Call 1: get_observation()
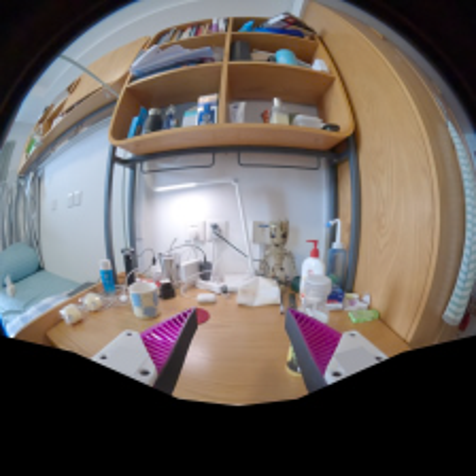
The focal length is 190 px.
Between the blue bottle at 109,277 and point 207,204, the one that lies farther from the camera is point 207,204.
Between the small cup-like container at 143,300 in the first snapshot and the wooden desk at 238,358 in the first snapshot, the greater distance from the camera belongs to the small cup-like container.
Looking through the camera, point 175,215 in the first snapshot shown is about 0.745 meters away.
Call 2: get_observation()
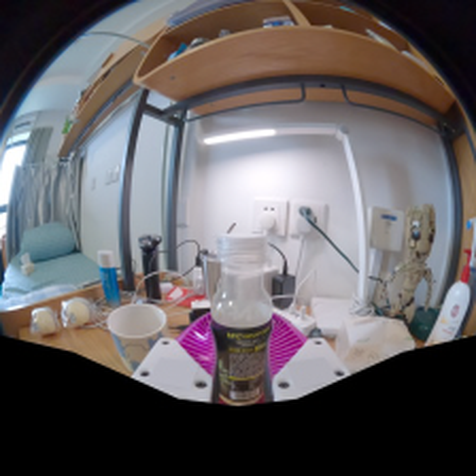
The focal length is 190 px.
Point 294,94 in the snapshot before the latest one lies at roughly 0.607 meters from the camera.
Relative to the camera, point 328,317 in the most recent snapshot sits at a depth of 0.313 meters.
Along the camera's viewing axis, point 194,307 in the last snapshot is 0.294 meters out.
